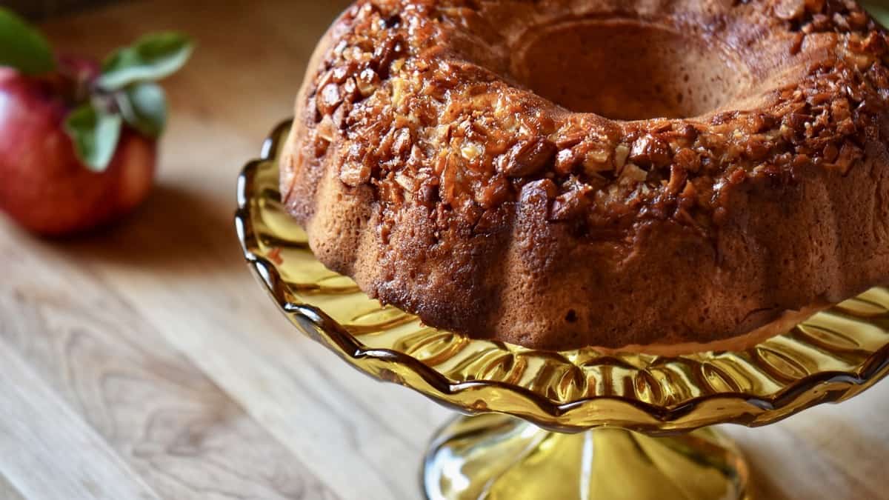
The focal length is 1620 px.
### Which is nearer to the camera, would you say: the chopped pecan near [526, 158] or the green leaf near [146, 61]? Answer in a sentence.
When the chopped pecan near [526, 158] and the green leaf near [146, 61] are compared by distance to the camera, the closer is the chopped pecan.

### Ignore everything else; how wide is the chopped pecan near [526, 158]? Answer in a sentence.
A grasp on the chopped pecan near [526, 158] requires a jaw opening of about 1.1cm.

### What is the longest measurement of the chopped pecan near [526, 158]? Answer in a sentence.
Tip to tip, the chopped pecan near [526, 158] measures about 1.9cm.

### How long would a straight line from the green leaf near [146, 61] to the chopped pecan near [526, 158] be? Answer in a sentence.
Going straight from the green leaf near [146, 61] to the chopped pecan near [526, 158] covers 29.6cm.

